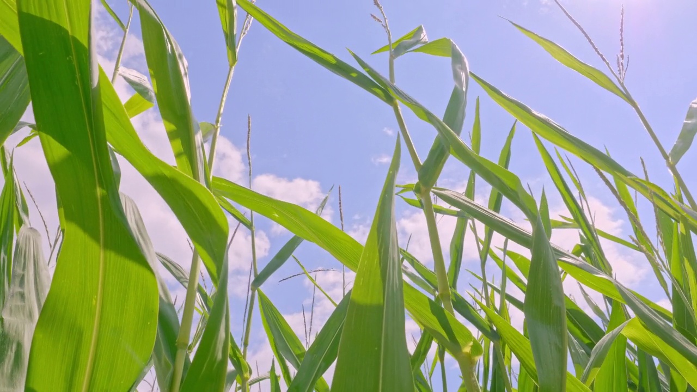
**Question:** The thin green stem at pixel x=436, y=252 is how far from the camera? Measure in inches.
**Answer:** ~33.3 in

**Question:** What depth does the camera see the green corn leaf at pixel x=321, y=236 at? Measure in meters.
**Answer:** ~0.861 m

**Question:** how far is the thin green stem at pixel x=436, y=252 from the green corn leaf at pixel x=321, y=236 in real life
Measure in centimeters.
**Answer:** ~19.0 cm

